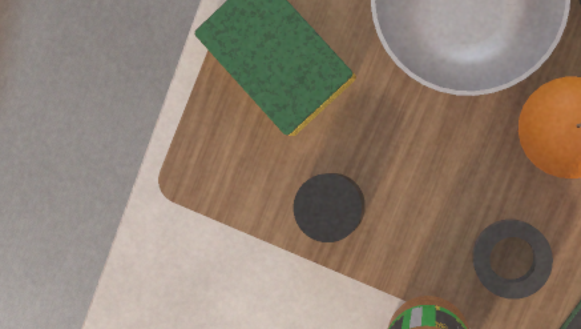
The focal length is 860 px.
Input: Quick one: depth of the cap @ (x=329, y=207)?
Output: Roughly 60.1cm
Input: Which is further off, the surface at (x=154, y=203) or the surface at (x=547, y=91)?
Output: The surface at (x=154, y=203)
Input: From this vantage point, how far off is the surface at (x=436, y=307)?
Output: Roughly 57.6cm
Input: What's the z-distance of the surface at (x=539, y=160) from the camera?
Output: Roughly 56.4cm
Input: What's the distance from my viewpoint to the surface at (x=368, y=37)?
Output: Roughly 62.8cm
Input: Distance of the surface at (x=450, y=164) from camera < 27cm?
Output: No
